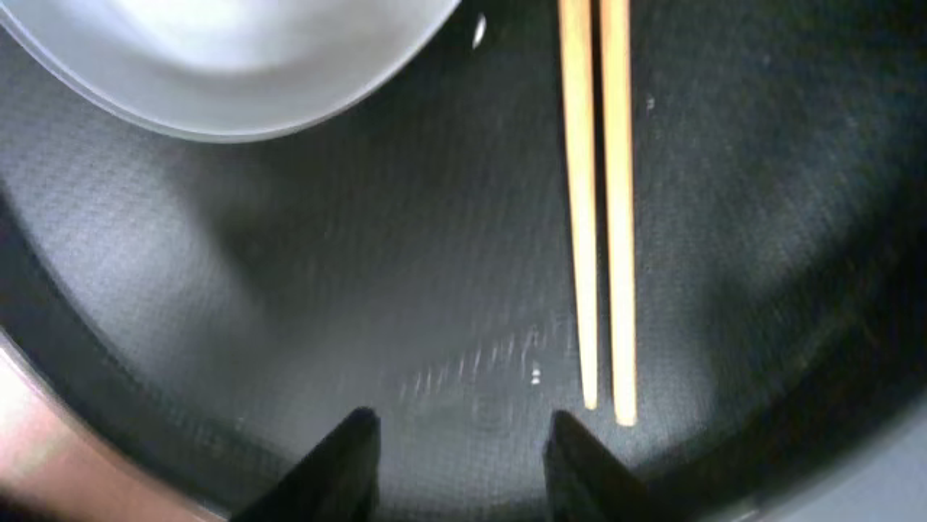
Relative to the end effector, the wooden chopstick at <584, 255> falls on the right.
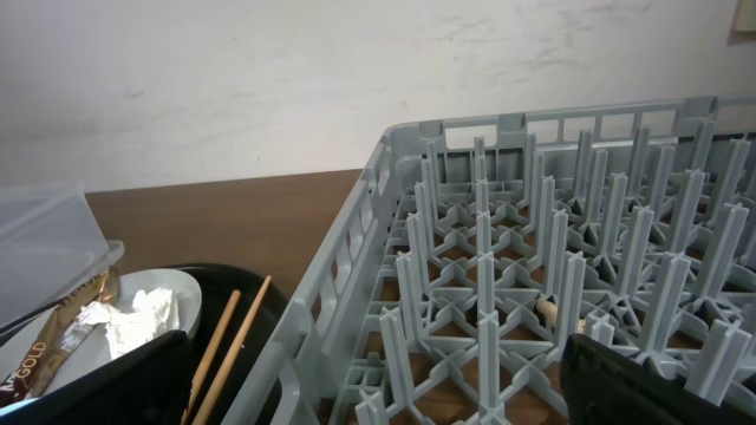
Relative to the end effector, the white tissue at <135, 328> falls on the left.
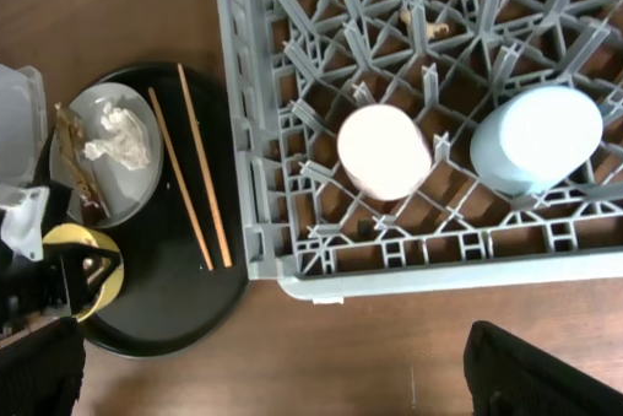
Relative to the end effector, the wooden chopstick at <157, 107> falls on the left.
